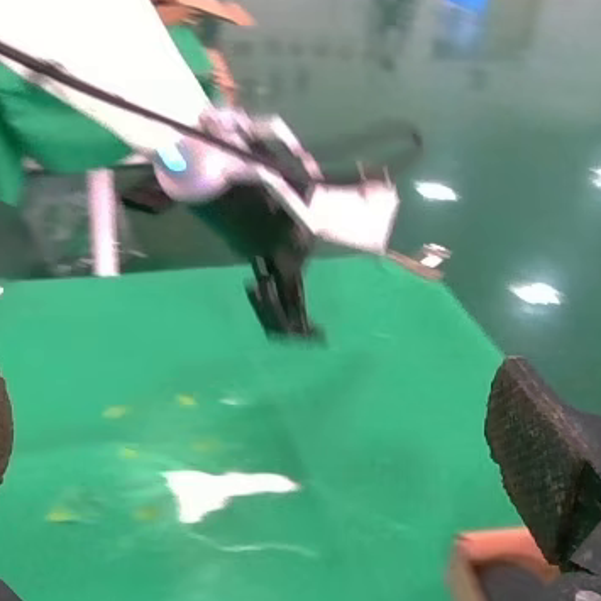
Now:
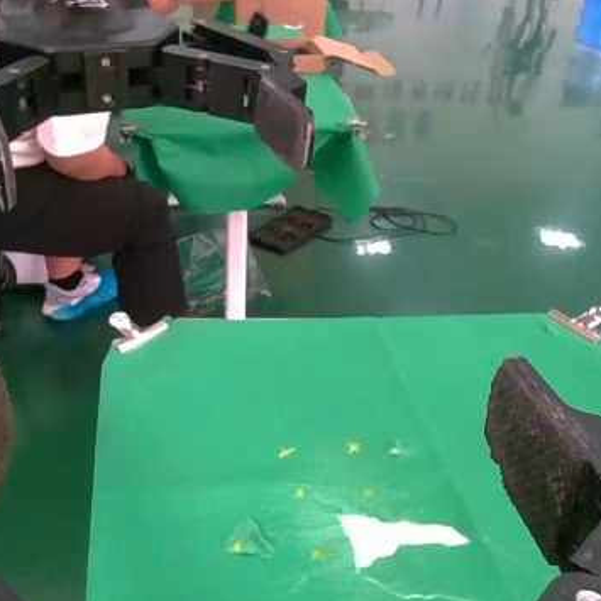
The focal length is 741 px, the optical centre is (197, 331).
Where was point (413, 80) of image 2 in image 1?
[290, 36]
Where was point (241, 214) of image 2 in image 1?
[101, 172]
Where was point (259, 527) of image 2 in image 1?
[85, 491]
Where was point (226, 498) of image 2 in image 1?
[48, 464]
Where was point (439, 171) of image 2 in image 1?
[311, 126]
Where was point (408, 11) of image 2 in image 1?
out of view
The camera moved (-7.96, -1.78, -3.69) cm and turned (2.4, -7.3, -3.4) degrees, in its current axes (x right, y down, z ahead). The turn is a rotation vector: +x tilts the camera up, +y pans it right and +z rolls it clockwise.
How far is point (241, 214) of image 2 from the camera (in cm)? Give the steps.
Same point in image 1: (101, 172)
Lens distortion: small
Without the rotation = (101, 172) rotated by (-2.4, 7.3, 3.4) degrees = (205, 203)
Shift in x = 205 - 241 = -36 px
Pixels from centre = 205 - 197 = 8 px
Depth = (focal length * move right - pixels from centre * move ahead) / shift = (741 * (-7.96) - 8 * (-3.69)) / (-36) = (-5898.36 - (-29.52)) / (-36) = -5868.84 / (-36) = 163.0 cm
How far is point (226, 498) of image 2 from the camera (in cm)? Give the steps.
Same point in image 1: (48, 464)
Lens distortion: small
Without the rotation = (48, 464) rotated by (-2.4, 7.3, 3.4) degrees = (135, 487)
Shift in x = 135 - 226 = -91 px
Pixels from centre = 135 - 197 = -62 px
Depth = (focal length * move right - pixels from centre * move ahead) / shift = (741 * (-7.96) - (-62) * (-3.69)) / (-91) = (-5898.36 - 228.78) / (-91) = -6127.14 / (-91) = 67.3 cm
